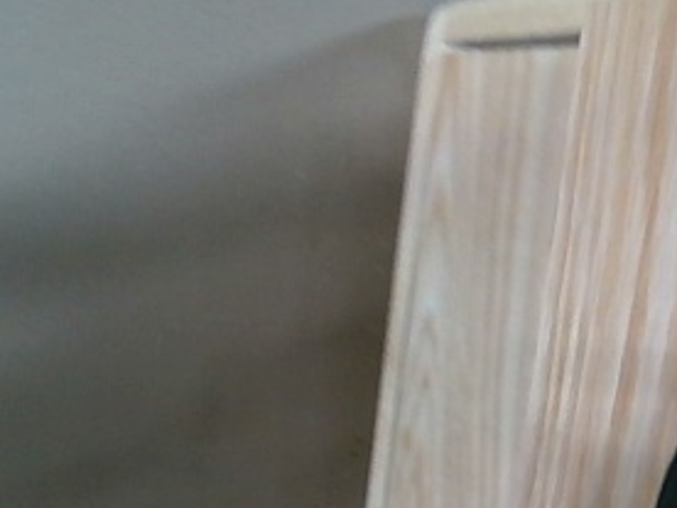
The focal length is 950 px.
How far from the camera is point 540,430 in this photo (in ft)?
0.701

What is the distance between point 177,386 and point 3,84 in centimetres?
11.9

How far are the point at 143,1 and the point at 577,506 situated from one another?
0.231m

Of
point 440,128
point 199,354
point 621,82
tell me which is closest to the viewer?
point 621,82

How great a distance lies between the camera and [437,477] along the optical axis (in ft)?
1.083

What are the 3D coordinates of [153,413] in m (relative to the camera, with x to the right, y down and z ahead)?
(-0.068, 0.060, 0.362)

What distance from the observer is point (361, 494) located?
39.8cm

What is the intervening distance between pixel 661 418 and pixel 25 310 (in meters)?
0.235

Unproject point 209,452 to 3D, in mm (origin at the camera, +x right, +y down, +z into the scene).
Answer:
(-49, 77, 372)

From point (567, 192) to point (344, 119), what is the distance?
0.548ft

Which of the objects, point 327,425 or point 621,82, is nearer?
point 621,82

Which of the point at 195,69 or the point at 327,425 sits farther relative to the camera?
the point at 327,425

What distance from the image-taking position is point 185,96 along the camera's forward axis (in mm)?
351

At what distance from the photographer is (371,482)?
15.12 inches

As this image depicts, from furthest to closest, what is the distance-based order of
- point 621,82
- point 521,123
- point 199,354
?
point 199,354 → point 521,123 → point 621,82

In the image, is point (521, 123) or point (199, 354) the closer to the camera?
point (521, 123)

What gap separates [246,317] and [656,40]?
21.1 centimetres

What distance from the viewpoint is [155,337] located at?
35.8cm

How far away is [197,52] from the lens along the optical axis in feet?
1.150

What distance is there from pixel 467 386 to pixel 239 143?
124 mm

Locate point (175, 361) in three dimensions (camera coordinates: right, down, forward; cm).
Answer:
(-6.0, 4.1, 36.2)

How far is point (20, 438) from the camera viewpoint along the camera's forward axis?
34.5 centimetres

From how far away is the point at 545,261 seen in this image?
27.4 centimetres
